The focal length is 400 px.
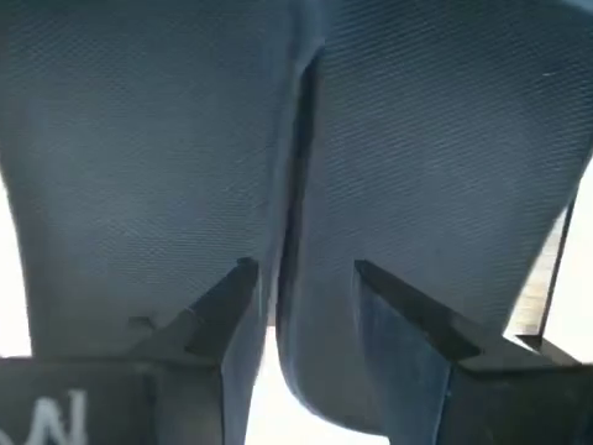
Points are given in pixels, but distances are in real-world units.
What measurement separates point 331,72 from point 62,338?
0.443 feet

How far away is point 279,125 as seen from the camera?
126 mm

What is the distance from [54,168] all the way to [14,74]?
0.030m

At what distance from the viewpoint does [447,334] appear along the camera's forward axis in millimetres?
63

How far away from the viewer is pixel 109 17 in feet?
0.362

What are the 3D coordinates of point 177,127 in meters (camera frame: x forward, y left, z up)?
(0.123, 0.038, 0.030)

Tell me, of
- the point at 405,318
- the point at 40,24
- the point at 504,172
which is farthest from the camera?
the point at 504,172

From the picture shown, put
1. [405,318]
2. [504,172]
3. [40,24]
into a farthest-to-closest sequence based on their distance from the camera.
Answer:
[504,172], [40,24], [405,318]

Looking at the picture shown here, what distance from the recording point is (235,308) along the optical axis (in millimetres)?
72

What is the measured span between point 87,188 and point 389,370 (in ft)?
0.355

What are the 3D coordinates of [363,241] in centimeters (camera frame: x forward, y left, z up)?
(14.2, -2.4, -0.7)

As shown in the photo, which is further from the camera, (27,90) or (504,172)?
(504,172)

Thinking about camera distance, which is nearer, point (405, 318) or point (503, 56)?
point (405, 318)

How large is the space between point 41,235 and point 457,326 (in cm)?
13.4

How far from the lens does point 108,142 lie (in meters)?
0.123

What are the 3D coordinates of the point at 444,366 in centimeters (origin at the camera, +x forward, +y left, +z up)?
(5.7, -2.1, -2.0)

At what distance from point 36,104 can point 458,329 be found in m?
0.131

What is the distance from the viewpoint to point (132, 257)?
0.443 ft

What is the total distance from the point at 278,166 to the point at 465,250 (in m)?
0.076

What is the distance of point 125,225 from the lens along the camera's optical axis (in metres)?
0.131

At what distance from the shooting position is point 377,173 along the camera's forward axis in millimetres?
132

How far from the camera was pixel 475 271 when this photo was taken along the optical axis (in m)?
0.155

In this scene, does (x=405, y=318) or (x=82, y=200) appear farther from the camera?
(x=82, y=200)
